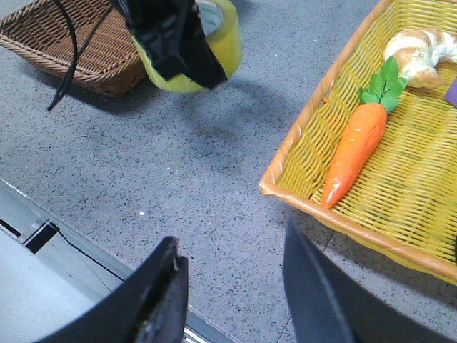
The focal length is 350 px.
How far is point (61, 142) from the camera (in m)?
0.443
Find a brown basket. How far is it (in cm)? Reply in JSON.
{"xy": [36, 32], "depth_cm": 54.9}
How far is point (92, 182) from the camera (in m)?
0.399
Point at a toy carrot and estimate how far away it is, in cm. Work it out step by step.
Position in the image: (364, 131)
Edge pixels: (346, 125), (379, 141)
Span in pixels = sqrt((379 - 346)^2 + (141 - 125)^2) = 37 px
Actual span ≈ 3.7 cm
Depth = focal length * actual span / span in pixels = 350 * 3.7 / 37 = 35.0 cm
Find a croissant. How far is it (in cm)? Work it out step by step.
Position in the image: (418, 49)
Edge pixels: (420, 29), (420, 86)
Span in pixels = 86 - 29 = 57 px
Actual span ≈ 7.4 cm
Depth = focal length * actual span / span in pixels = 350 * 7.4 / 57 = 45.4 cm
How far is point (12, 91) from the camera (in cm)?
51.5
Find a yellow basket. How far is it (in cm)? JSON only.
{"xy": [398, 209], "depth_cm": 34.6}
